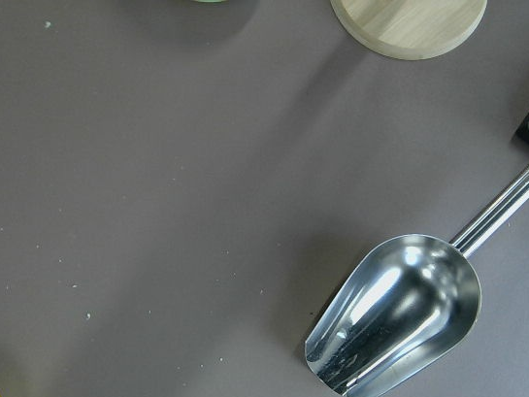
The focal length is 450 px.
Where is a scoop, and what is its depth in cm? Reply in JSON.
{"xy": [398, 315], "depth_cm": 35.8}
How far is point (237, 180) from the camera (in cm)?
38.6
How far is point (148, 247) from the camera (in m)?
0.374
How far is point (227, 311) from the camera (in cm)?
37.2
